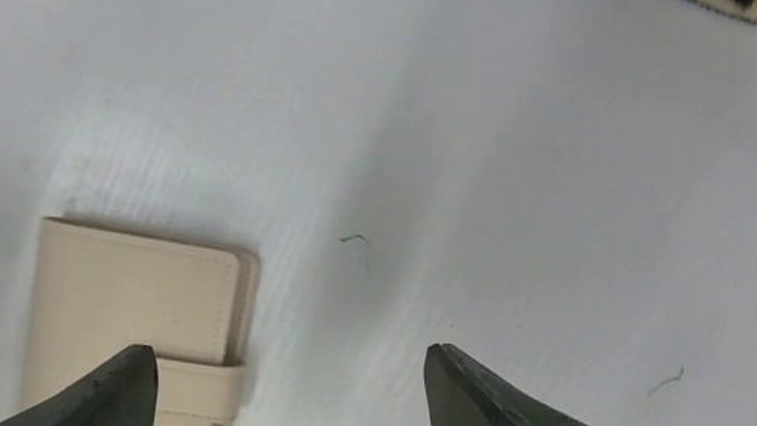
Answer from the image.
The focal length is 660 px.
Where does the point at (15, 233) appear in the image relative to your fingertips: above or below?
above
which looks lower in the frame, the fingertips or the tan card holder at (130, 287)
the fingertips
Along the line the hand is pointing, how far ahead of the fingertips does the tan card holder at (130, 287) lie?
0.066 m
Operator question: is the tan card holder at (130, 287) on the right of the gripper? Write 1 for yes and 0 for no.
0
